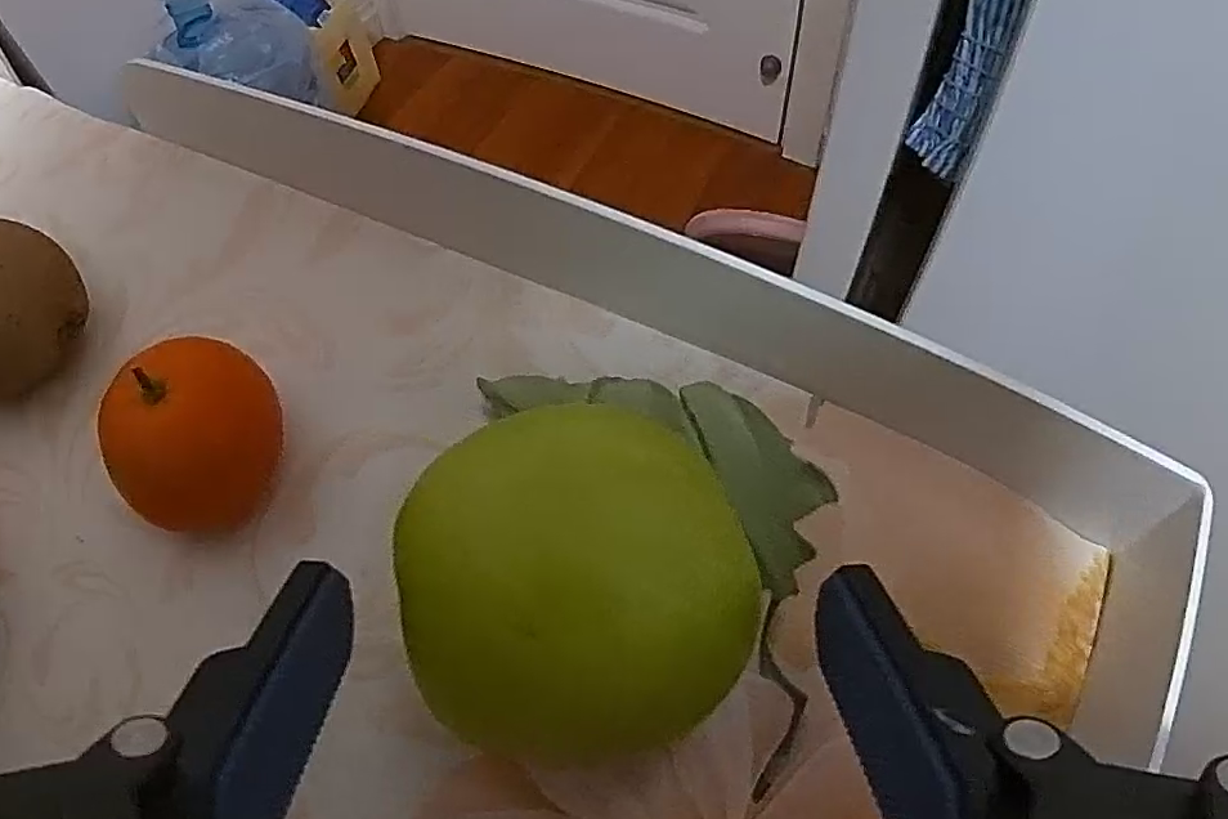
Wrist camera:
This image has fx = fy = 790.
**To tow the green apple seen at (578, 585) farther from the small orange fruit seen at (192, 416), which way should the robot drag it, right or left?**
right

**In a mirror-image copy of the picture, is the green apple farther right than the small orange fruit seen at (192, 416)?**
no

